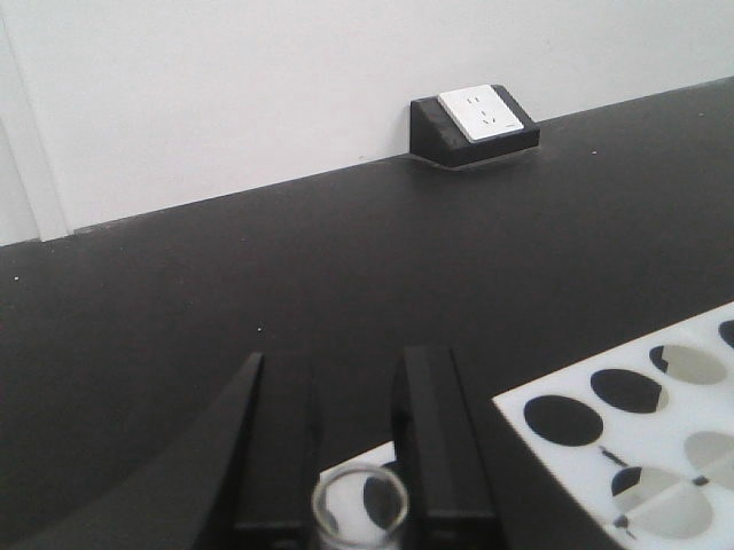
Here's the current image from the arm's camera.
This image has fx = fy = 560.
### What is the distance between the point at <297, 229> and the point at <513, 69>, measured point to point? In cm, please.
43.3

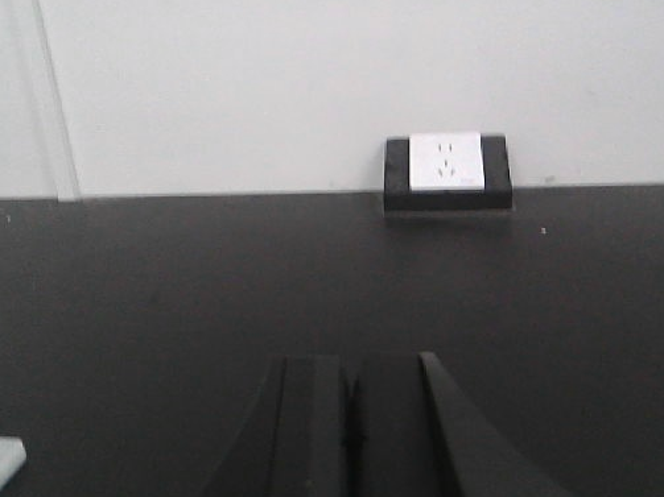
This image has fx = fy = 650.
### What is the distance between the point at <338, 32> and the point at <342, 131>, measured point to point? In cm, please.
12.0

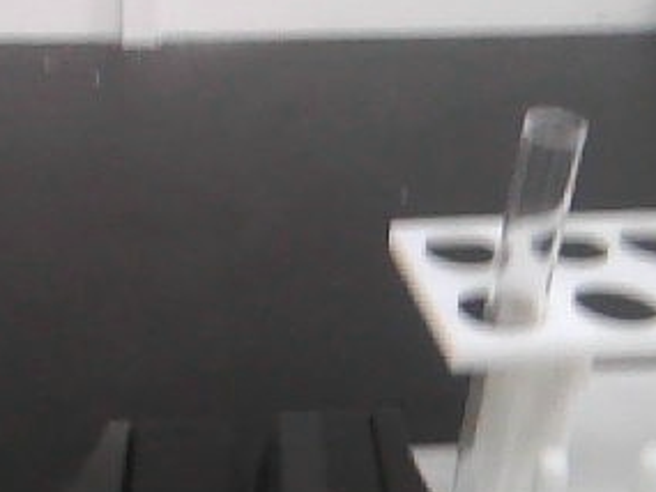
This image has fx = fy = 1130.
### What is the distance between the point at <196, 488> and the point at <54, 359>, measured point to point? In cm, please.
33.9

